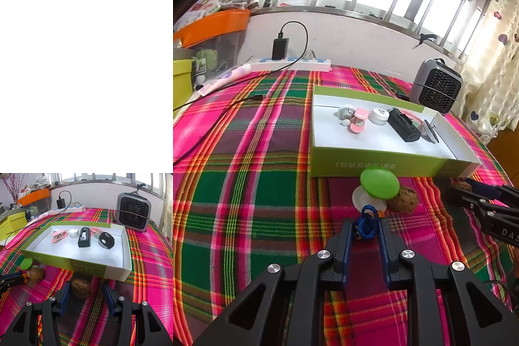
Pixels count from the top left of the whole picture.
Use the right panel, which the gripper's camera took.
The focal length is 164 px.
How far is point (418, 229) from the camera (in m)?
0.145
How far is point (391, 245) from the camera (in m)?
0.085
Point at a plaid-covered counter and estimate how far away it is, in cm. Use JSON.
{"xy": [231, 186], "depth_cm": 11.3}
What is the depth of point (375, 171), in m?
0.135
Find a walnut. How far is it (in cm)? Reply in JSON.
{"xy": [403, 199], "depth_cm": 13.5}
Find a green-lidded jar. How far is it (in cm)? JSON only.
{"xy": [378, 186], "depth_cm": 12.5}
